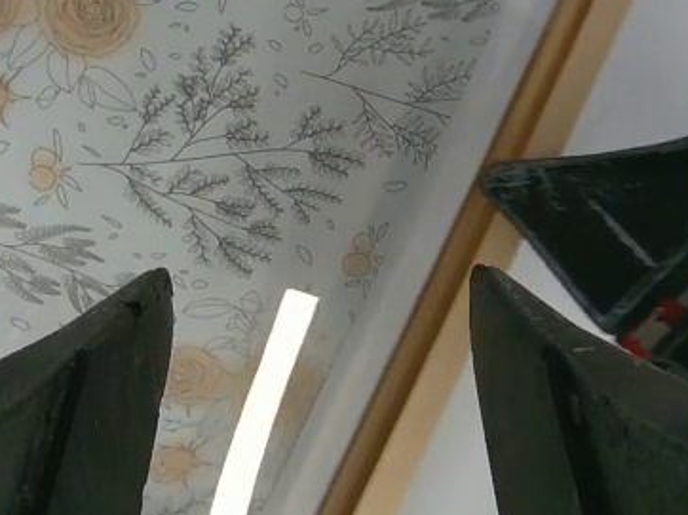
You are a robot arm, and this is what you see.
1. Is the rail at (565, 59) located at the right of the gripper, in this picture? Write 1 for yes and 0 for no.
1
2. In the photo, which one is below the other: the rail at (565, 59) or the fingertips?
The fingertips.
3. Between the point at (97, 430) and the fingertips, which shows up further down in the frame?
The point at (97, 430).
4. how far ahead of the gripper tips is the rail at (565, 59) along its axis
About 14.0 centimeters.
